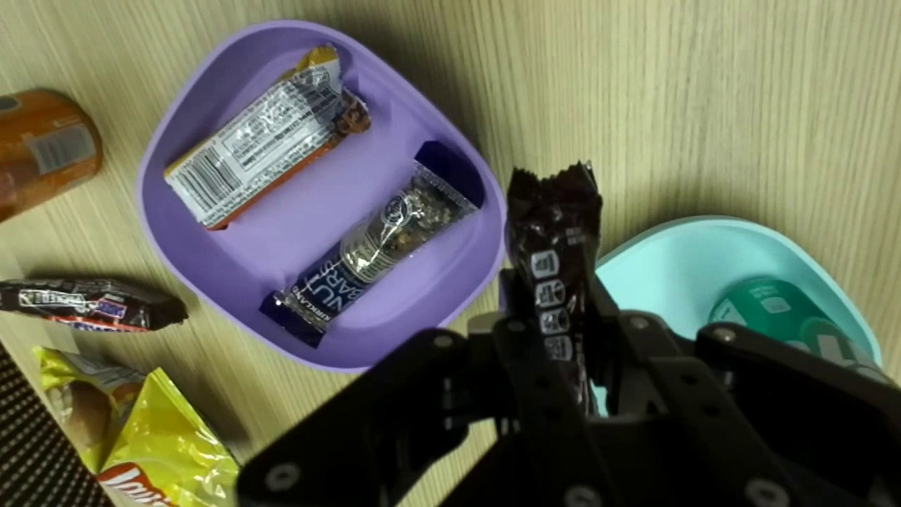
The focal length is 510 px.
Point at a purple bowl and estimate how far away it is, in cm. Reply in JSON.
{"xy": [298, 215], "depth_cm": 31.1}
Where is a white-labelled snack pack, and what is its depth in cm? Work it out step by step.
Pixel: (260, 148)
Opposite edges: (181, 198), (344, 86)
Span in pixels = sqrt((344 - 181)**2 + (198 - 86)**2) = 198 px
Real span ~ 10.9 cm
Depth = focal length * real span / span in pixels = 510 * 10.9 / 198 = 28.1 cm
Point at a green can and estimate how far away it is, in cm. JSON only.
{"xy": [767, 313], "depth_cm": 26.5}
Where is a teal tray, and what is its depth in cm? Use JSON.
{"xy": [654, 275], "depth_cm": 30.6}
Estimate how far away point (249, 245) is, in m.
0.32
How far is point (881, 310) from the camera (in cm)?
30.4
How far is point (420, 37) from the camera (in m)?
0.26
